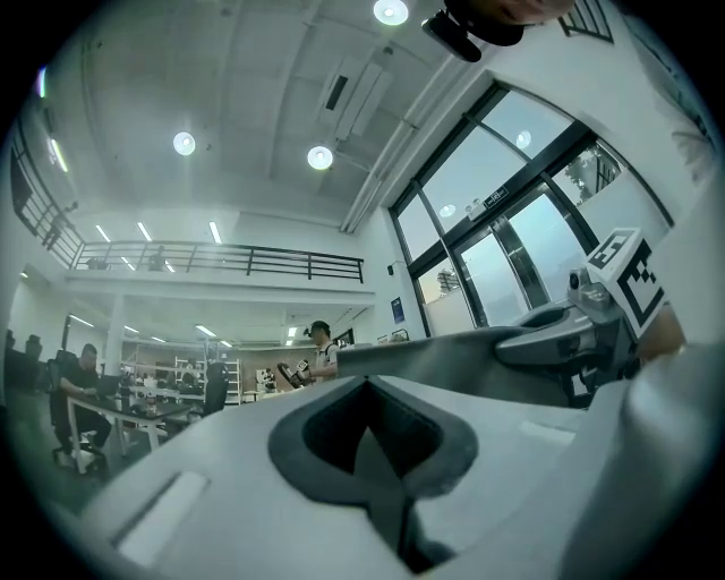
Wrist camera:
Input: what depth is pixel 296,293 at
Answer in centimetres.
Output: Roughly 304.8 centimetres from the viewpoint.
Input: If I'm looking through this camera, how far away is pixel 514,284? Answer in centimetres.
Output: Maybe 157.6 centimetres.
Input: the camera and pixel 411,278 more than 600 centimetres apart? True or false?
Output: False.
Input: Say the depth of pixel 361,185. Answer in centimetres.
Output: It's about 402.6 centimetres away.
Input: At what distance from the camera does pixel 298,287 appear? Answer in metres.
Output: Around 3.020 metres.
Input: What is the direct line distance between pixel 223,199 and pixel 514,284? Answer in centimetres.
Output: Around 566.6 centimetres.
